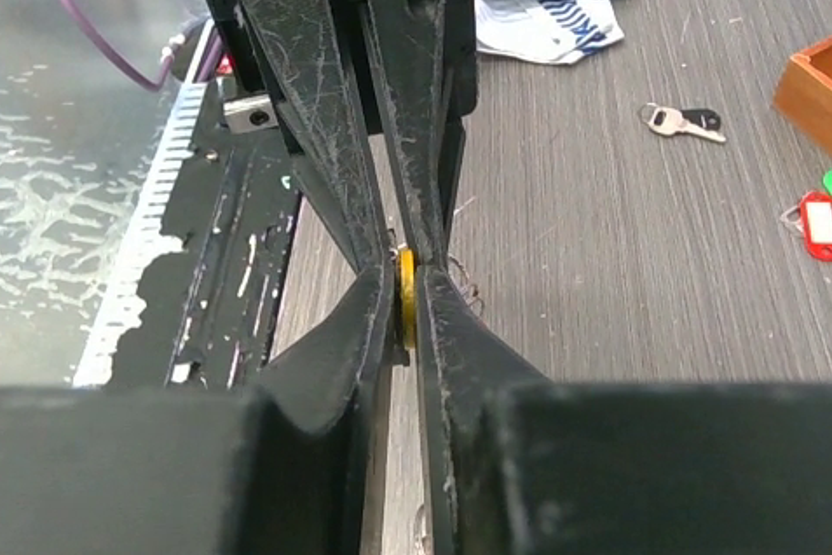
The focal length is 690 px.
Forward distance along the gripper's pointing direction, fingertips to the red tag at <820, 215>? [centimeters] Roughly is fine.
19 cm.
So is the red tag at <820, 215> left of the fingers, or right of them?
Right.
